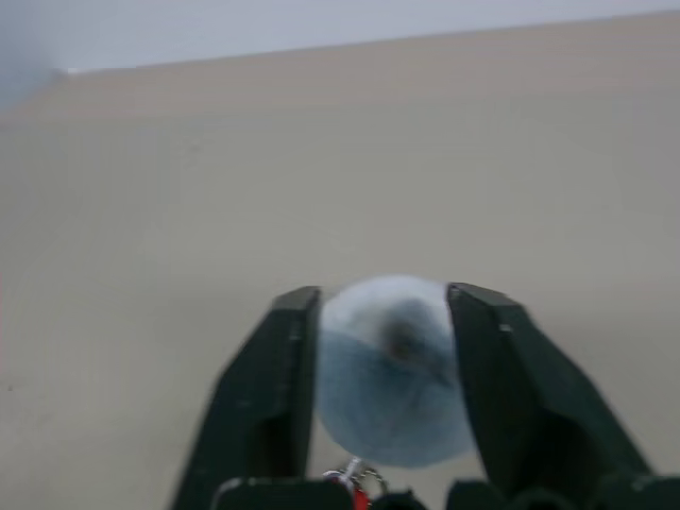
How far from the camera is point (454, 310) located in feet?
0.309

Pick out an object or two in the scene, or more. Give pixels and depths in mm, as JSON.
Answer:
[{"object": "pale grey-blue pompom", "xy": [388, 367], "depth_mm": 102}]

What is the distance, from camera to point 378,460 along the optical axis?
99 mm

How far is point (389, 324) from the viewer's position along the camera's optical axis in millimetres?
104

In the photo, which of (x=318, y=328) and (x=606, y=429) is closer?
(x=606, y=429)

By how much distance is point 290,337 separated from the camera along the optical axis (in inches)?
2.79

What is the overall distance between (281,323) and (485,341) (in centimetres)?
3.8

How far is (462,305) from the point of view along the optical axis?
3.57 inches

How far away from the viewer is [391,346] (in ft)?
0.337

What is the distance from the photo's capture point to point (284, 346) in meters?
0.069

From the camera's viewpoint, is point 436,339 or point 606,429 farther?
point 436,339

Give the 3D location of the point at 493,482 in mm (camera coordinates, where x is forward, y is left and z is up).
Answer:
(73, -28, -40)

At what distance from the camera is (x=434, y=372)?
101 millimetres

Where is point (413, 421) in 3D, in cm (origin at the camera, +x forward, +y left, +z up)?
(9.9, -1.9, -3.9)
